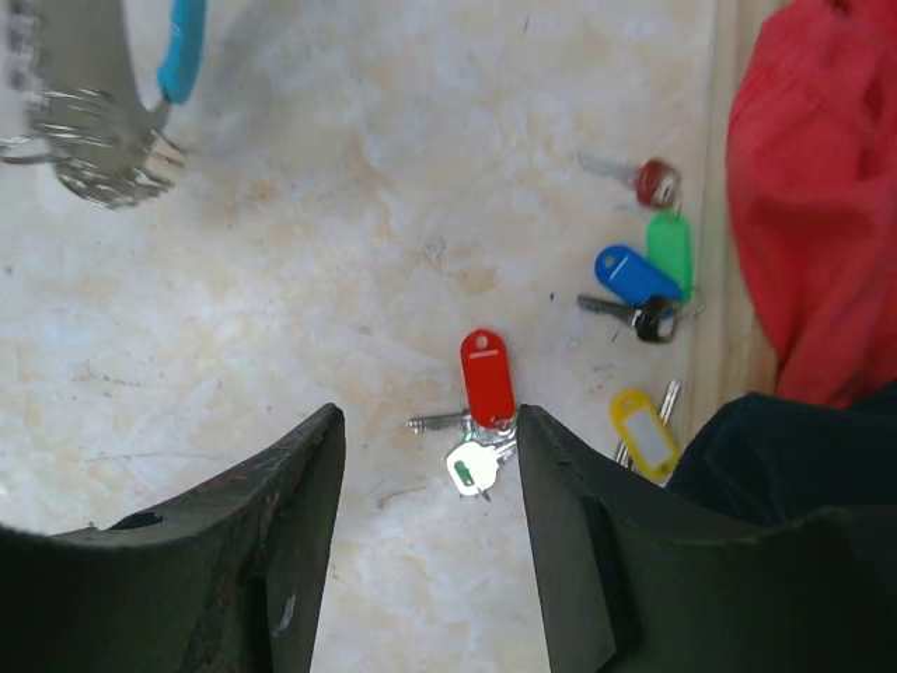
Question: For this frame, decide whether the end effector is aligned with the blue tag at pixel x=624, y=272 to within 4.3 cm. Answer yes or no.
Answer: no

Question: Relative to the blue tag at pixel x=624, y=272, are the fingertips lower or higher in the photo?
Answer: lower

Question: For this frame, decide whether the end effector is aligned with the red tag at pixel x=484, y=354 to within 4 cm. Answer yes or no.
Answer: no

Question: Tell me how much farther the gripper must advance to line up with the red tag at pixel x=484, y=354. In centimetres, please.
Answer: 8.8

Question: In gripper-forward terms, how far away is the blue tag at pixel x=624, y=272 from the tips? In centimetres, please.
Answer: 11.8

